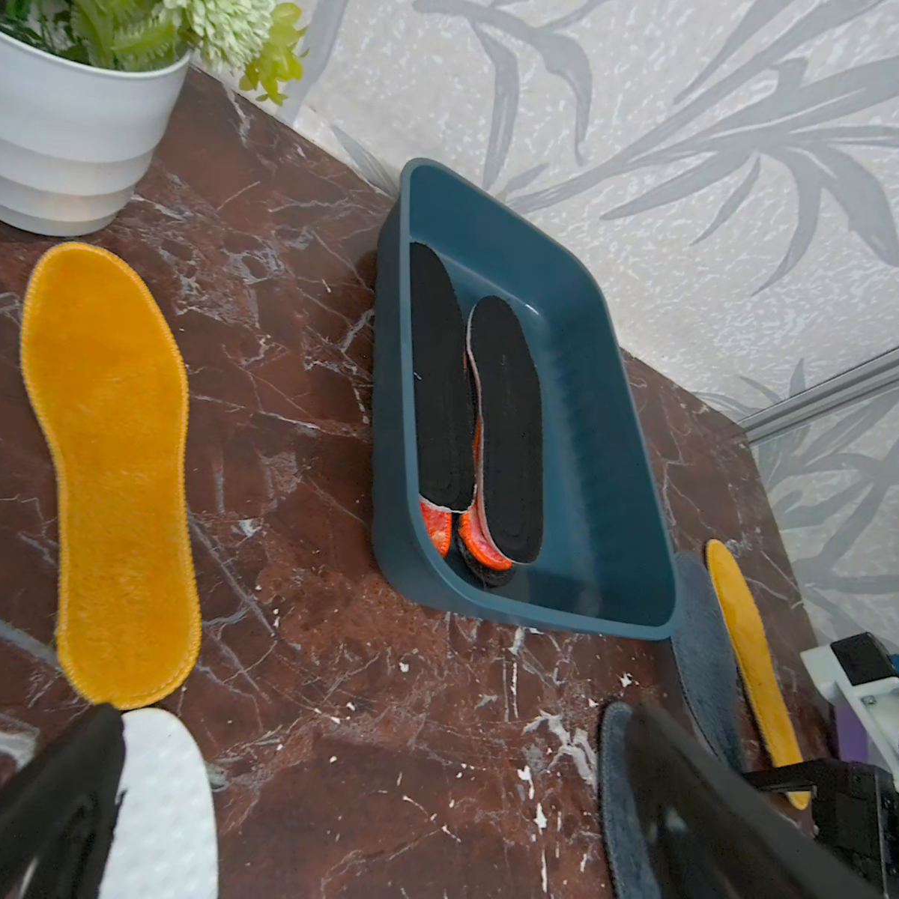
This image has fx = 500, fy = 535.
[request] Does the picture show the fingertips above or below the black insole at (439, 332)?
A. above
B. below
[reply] B
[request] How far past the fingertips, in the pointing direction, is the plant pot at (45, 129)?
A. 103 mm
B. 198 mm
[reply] B
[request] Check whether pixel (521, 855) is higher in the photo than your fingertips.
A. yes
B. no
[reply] B
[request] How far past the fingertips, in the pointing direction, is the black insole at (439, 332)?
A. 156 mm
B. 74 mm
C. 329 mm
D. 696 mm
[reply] C
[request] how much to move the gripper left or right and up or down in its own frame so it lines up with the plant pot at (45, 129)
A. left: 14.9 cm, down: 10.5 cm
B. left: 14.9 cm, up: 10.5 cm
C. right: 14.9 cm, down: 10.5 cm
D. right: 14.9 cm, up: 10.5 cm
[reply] B
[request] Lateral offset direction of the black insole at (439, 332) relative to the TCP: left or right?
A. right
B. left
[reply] A
